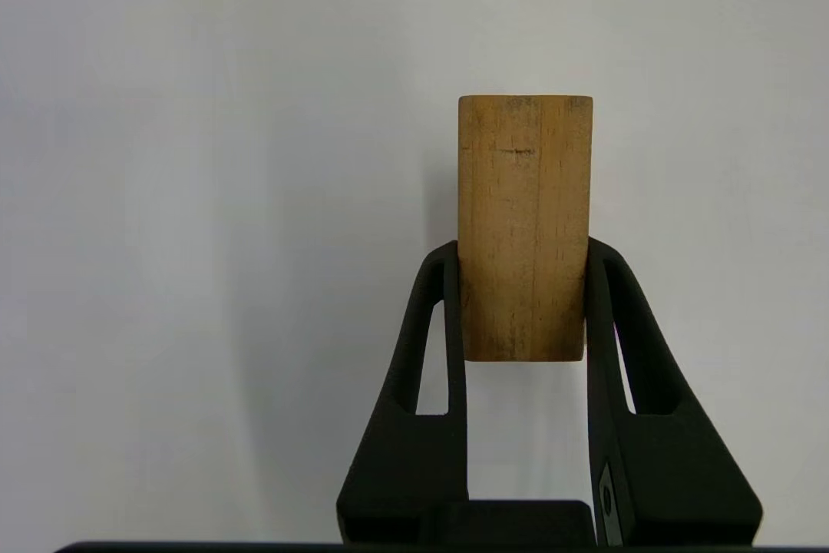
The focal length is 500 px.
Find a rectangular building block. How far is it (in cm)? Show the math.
Pixel: (525, 223)
Edges: (524, 361), (525, 95)
Apparent size = sqrt((525 - 524)^2 + (361 - 95)^2) = 266 px
Real size: about 6.6 cm
Distance from the camera = focal length * real size / apparent size = 500 * 6.6 / 266 = 12.4 cm
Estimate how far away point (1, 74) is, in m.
0.166
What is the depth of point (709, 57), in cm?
19.0
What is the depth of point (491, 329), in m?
0.127
